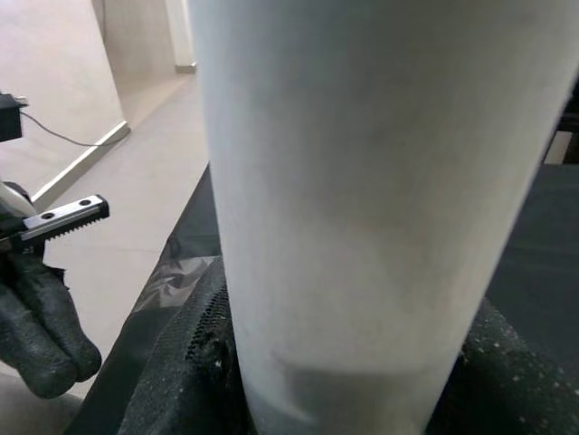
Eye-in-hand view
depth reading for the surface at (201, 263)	37 cm
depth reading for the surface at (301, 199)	5 cm
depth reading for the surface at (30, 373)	17 cm
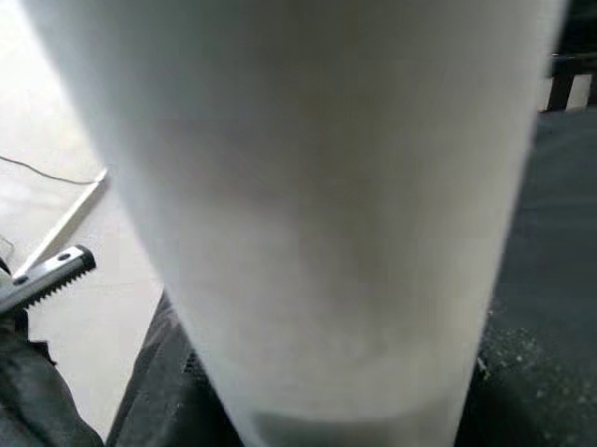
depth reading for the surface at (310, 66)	4 cm
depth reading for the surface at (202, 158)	4 cm
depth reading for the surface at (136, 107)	4 cm
